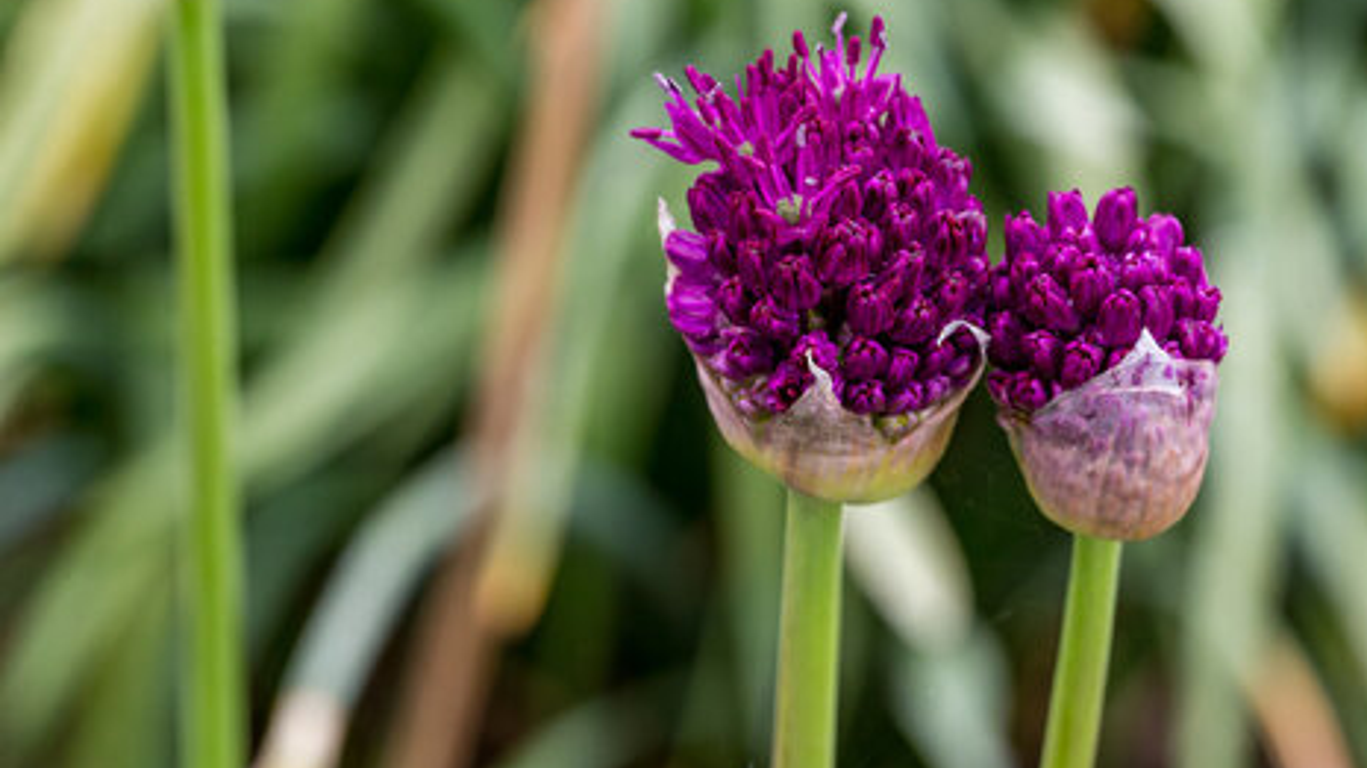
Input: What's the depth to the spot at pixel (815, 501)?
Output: about 402 mm
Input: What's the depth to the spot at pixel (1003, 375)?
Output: about 400 mm
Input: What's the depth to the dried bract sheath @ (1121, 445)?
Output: about 402 mm
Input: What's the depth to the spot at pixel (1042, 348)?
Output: about 395 mm
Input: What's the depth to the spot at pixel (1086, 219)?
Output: about 417 mm
